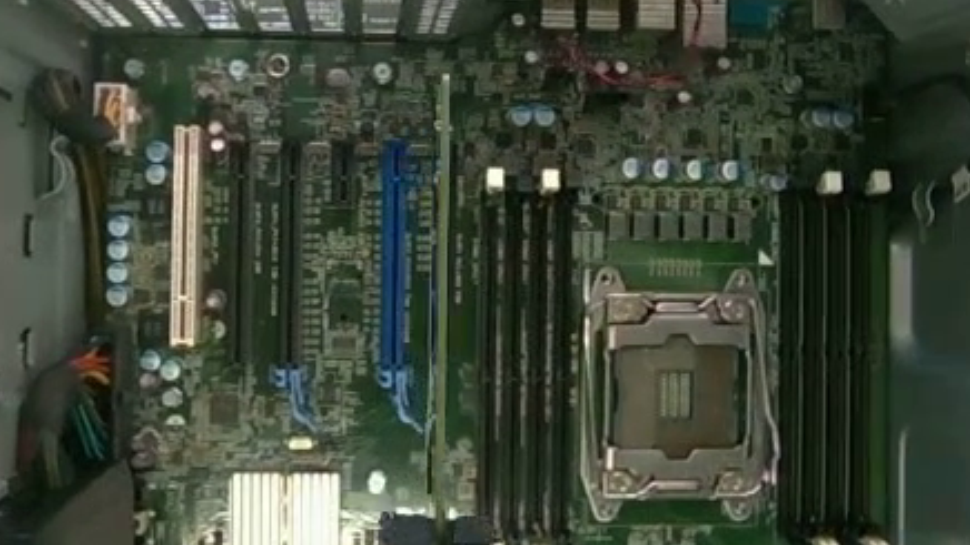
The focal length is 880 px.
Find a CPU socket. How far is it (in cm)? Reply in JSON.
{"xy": [675, 414], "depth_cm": 35.6}
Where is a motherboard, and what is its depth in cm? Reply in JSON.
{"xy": [537, 274], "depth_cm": 35.6}
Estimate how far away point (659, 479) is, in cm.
35.3
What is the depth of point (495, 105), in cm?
35.9
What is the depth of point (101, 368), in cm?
32.2
